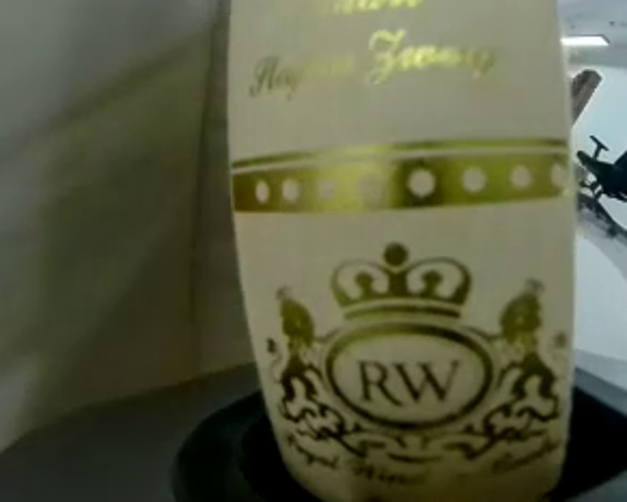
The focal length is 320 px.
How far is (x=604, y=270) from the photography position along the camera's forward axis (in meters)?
0.33

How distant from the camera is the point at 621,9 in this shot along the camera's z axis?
2.10 metres

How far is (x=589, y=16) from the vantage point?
275.3cm

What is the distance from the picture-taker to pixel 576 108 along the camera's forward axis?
2.35m

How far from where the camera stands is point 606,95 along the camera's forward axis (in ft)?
9.78
